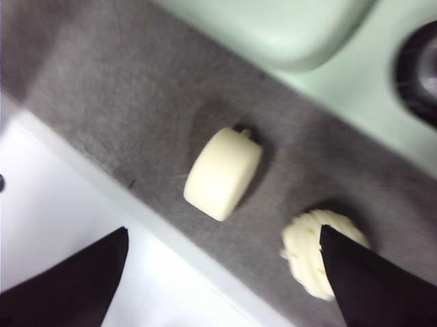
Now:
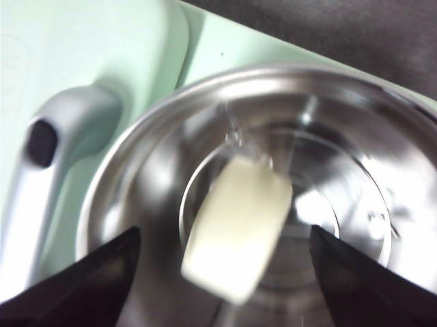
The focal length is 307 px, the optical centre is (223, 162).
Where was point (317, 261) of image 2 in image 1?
on the gripper
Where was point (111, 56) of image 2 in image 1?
out of view
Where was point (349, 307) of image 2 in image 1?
on the gripper
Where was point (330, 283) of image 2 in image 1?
on the gripper
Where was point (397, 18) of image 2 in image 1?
out of view
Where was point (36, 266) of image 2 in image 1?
out of view
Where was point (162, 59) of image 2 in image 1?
out of view
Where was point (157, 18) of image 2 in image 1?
out of view
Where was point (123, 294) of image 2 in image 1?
on the gripper
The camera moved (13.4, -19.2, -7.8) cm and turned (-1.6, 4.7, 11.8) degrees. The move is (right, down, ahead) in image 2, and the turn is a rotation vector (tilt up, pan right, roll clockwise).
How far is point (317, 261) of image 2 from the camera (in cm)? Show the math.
In image 1: it moves with the camera, so can't triangulate
Depth by eye: about 11.2 cm
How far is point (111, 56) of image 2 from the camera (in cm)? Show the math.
In image 1: out of view, so can't triangulate
Depth by eye: about 15.7 cm
